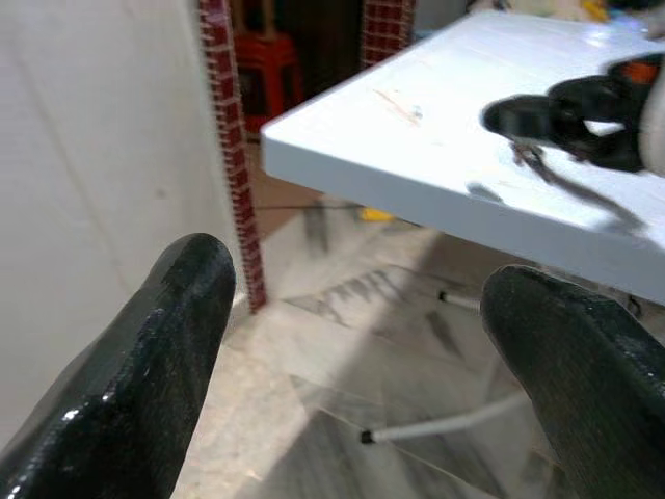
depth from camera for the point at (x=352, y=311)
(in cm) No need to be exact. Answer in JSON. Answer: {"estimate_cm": 116}
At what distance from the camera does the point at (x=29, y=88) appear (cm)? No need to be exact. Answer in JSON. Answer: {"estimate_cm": 57}
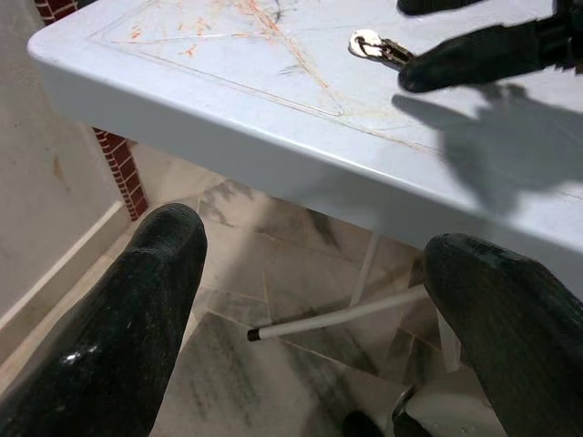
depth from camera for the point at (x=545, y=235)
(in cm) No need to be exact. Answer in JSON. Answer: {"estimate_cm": 16}
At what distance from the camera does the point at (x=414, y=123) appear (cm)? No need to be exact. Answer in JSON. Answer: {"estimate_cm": 20}
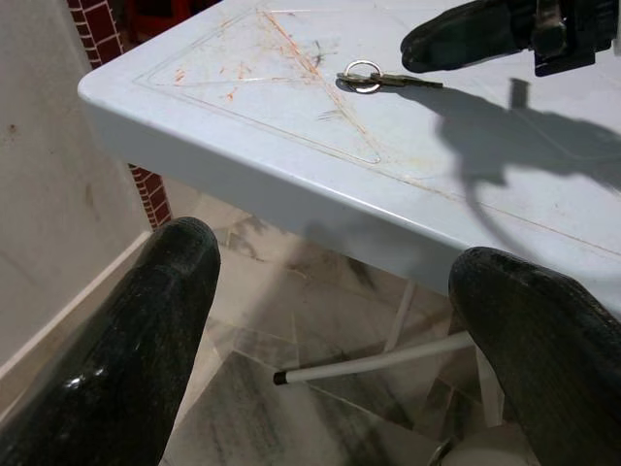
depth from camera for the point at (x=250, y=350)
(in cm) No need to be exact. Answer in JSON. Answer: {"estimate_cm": 88}
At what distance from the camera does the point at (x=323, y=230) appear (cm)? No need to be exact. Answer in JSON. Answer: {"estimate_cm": 21}
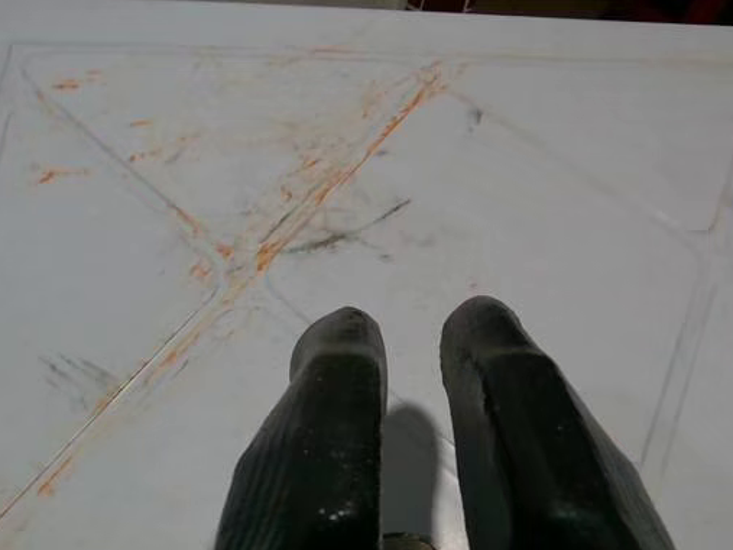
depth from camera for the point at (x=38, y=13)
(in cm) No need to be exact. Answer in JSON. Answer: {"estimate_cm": 19}
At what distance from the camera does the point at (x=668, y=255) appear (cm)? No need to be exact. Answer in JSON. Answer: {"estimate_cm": 17}
